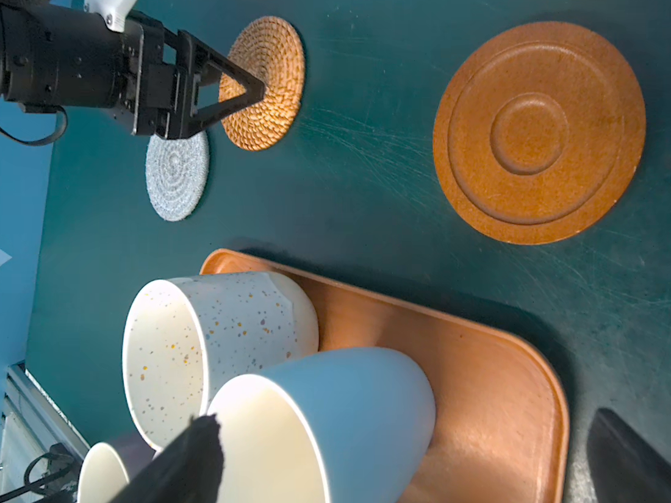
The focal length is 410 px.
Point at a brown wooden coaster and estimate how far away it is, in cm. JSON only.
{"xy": [540, 114], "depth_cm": 21.7}
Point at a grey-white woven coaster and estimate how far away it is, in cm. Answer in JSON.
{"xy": [179, 160], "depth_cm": 40.5}
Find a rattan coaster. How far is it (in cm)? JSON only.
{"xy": [268, 48], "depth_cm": 34.6}
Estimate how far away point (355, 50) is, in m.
0.30
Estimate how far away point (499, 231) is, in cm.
22.2
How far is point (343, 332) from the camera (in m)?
0.28
